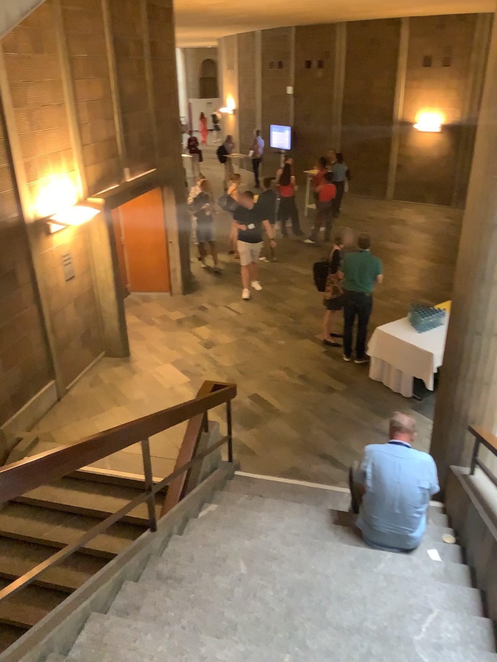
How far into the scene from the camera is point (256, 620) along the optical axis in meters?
2.73

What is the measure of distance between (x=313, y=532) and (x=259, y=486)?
0.95 m

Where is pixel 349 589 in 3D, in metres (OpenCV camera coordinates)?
(0.58, 1.50, 3.10)

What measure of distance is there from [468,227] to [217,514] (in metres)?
2.88

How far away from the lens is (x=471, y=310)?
14.1 ft

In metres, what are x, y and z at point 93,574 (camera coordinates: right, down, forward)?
(-0.77, 1.25, 2.74)

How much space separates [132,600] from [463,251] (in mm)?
3370

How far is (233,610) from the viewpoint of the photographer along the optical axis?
2.81 meters

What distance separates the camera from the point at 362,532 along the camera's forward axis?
3.79 meters

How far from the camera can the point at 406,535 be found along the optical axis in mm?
3697

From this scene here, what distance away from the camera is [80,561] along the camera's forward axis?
2.81 m

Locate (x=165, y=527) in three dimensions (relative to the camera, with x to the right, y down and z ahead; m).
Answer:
(-0.53, 1.33, 3.58)

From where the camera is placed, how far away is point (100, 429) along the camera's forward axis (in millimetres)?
2562

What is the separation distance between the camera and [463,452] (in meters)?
4.45

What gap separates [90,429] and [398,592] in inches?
77.7

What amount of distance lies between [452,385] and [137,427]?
9.39 feet

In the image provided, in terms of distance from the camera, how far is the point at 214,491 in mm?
4523
